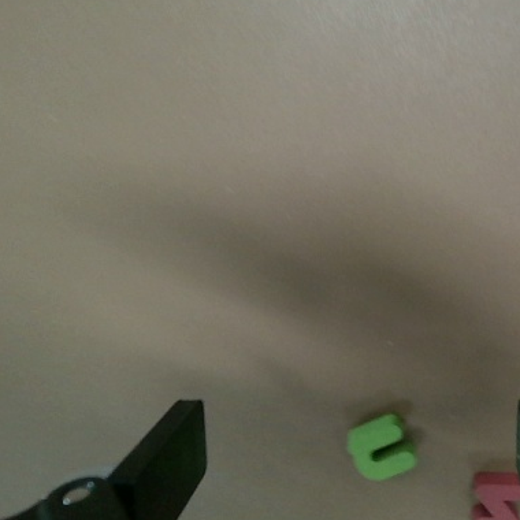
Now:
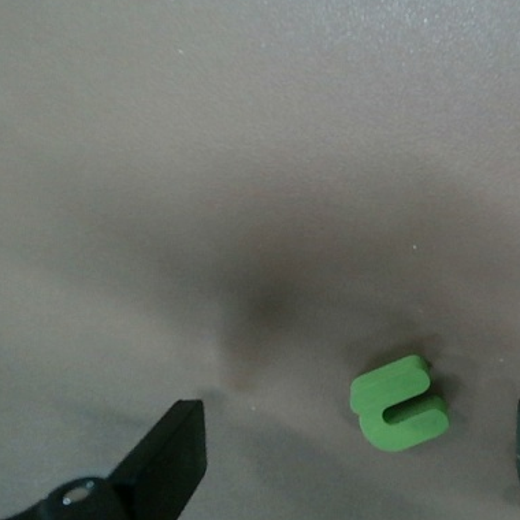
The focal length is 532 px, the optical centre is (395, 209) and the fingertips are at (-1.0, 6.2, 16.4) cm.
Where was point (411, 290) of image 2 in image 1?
[389, 371]
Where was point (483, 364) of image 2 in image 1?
[440, 420]
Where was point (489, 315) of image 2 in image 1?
[442, 387]
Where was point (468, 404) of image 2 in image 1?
[430, 447]
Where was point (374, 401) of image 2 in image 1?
[365, 446]
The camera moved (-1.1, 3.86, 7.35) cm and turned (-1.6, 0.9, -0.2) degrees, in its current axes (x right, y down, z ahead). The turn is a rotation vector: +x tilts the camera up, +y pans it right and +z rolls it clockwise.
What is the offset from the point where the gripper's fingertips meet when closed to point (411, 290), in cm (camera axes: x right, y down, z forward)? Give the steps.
In image 1: (389, 371)
Lens distortion: small
Corrected for the turn = (389, 371) rotated by (1.6, -0.9, 0.2) degrees = (380, 355)
Shift in y = 355 - 290 = 65 px
Pixels from centre = 355 - 209 = 146 px
Depth = (focal length * move down - pixels from centre * move ahead) / shift = (532 * 3.86 - 146 * 7.35) / 65 = (2053.52 - 1073.1) / 65 = 980.42 / 65 = 15.1 cm
Right of the camera = (x - centre x) * depth / focal length = (411 - 395) * 15.1 / 532 = 0.5 cm
Down from the camera = (y - centre y) * depth / focal length = (290 - 209) * 15.1 / 532 = 2.3 cm
From the fingertips = (right, down, depth) - fingertips = (0.5, 2.3, 15.1) - (-1.0, 6.2, 16.4) = (1.5, -3.9, -1.3) cm
Between the fingers? no
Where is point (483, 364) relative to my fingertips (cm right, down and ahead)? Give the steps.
In image 1: (440, 420)
Lens distortion: small
Corrected for the turn = (440, 420) rotated by (1.6, -0.9, 0.2) degrees = (430, 403)
Shift in x = 430 - 483 = -53 px
Pixels from centre = 430 - 395 = 35 px
Depth = (focal length * move right - pixels from centre * move ahead) / shift = (532 * (-1.1) - 35 * 7.35) / (-53) = (-585.2 - 257.25) / (-53) = -842.45 / (-53) = 15.9 cm
Right of the camera = (x - centre x) * depth / focal length = (483 - 395) * 15.9 / 532 = 2.6 cm
Down from the camera = (y - centre y) * depth / focal length = (364 - 209) * 15.9 / 532 = 4.6 cm
From the fingertips = (right, down, depth) - fingertips = (2.6, 4.6, 15.9) - (-1.0, 6.2, 16.4) = (3.6, -1.6, -0.5) cm
Between the fingers? maybe
